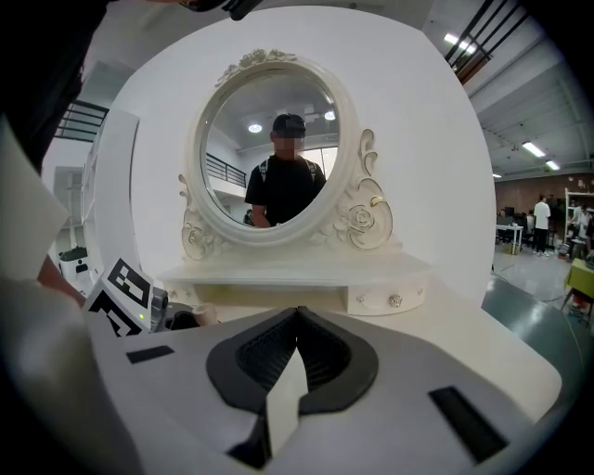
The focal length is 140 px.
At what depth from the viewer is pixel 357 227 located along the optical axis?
0.341 meters

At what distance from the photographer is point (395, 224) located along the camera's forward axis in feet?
1.072

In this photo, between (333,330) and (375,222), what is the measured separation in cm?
33.6

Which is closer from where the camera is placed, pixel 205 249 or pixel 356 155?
pixel 356 155

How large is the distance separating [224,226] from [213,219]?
5.1 cm

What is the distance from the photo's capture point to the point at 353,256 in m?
0.353

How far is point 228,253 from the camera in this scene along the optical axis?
1.367 feet

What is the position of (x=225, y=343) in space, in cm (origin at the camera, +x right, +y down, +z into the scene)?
(-3.1, 4.6, 4.9)

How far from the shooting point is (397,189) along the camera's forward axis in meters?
0.319

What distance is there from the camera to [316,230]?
1.176 ft

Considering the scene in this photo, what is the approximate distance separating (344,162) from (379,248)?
0.238 meters

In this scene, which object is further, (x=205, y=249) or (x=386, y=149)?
(x=205, y=249)

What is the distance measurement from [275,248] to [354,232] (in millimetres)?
214

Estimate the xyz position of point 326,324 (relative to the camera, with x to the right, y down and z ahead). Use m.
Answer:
(0.017, 0.048, 0.070)

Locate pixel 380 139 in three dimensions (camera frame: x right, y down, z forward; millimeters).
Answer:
(230, -269, 305)

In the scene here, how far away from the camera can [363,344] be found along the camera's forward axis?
4.8 cm

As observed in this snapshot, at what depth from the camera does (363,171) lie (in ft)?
1.040

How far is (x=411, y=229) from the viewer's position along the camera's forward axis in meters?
0.326

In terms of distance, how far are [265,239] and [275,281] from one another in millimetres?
141

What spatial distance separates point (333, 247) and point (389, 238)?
0.152 metres
